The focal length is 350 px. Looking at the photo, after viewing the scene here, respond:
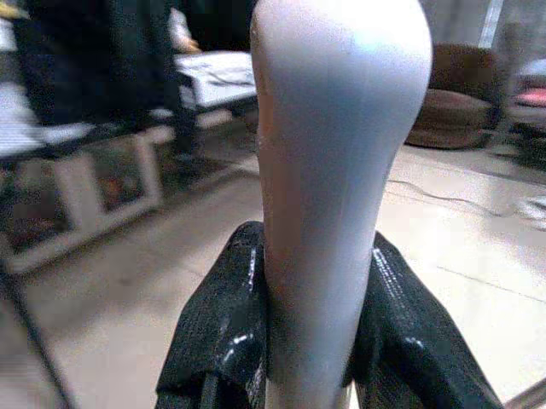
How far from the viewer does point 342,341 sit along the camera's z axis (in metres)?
0.064

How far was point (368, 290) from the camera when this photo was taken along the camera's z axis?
2.46 inches

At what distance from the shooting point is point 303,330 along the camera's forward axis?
2.50 inches

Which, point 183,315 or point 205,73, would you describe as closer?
point 183,315

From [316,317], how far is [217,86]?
3.088 feet

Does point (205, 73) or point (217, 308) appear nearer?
point (217, 308)

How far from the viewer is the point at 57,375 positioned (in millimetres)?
683

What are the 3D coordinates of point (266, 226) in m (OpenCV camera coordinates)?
(-0.001, 0.004, 0.065)

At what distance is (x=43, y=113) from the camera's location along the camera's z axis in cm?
56.9

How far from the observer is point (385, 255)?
0.069 meters

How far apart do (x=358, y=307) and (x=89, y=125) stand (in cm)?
65.2

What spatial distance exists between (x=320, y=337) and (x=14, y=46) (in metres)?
0.669

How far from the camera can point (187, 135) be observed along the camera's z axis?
2.099 feet

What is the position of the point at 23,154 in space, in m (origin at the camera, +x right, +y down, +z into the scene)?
(-0.376, -0.076, 0.516)

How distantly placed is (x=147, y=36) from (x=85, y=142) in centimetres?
20.3

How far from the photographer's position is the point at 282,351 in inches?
2.65

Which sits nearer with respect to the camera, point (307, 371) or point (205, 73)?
point (307, 371)
